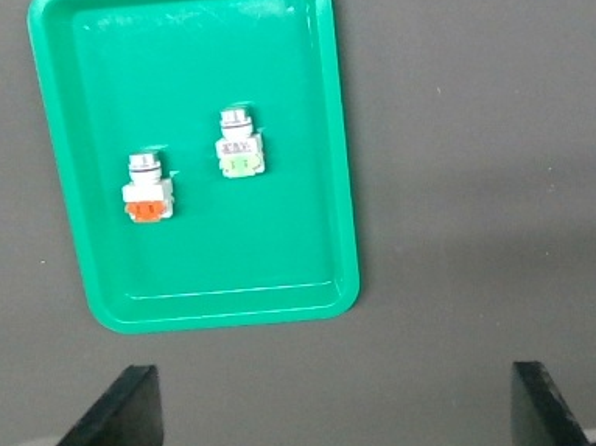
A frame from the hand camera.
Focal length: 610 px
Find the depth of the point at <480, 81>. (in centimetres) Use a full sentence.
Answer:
In camera coordinates, the point at <480, 81> has a depth of 53.3 centimetres.
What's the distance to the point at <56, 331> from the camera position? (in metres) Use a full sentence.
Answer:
The range from the camera to the point at <56, 331> is 0.665 metres.
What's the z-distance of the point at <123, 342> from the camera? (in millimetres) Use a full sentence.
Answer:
In camera coordinates, the point at <123, 342> has a depth of 660 millimetres.
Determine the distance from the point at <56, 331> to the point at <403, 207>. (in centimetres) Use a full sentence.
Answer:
The distance separating the point at <56, 331> and the point at <403, 207> is roughly 37.9 centimetres.
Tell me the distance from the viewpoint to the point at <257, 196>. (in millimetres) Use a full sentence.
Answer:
Measured from the camera, the point at <257, 196> is 592 millimetres away.
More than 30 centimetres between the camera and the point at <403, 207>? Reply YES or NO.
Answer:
YES
